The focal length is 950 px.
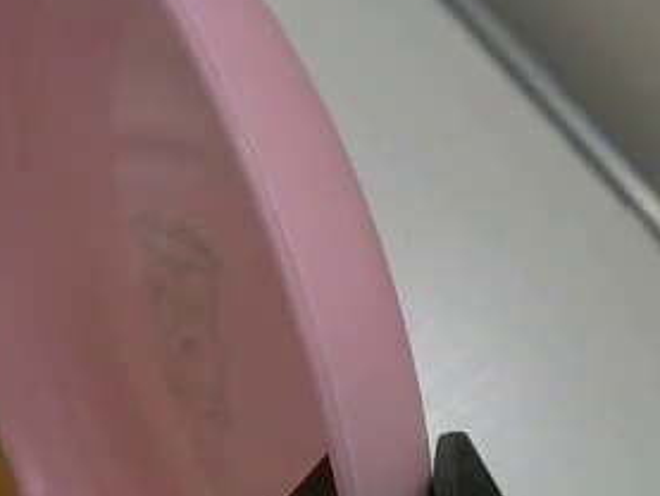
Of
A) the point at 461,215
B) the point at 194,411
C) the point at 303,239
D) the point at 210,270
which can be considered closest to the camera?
the point at 303,239

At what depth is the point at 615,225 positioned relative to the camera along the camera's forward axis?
0.45 metres

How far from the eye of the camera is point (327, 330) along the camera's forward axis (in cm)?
11.0

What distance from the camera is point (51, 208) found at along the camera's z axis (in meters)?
0.24

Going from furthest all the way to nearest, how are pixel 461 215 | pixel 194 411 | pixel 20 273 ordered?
pixel 461 215 → pixel 20 273 → pixel 194 411

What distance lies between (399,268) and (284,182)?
326mm

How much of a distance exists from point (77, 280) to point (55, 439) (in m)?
0.04

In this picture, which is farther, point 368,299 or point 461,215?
point 461,215

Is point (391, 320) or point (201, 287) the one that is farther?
point (201, 287)

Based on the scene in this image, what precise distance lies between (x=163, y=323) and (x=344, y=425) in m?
0.12

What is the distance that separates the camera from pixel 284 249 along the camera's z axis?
10.9 centimetres

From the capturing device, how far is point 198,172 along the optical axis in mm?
190

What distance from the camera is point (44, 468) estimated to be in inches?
10.02

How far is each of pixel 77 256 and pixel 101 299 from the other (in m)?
0.01

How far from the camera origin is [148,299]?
225 millimetres

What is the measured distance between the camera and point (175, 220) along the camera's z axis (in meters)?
0.20

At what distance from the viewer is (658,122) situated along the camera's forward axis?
18.88 inches

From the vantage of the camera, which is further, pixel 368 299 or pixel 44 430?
pixel 44 430

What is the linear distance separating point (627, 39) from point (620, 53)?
0.01 metres

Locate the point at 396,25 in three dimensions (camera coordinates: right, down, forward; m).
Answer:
(0.035, -0.113, 0.492)

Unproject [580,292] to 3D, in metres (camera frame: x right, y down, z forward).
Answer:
(0.118, 0.021, 0.434)

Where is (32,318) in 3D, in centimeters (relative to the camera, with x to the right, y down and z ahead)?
(-7.7, 1.9, 25.6)

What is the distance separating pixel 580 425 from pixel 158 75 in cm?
28.5
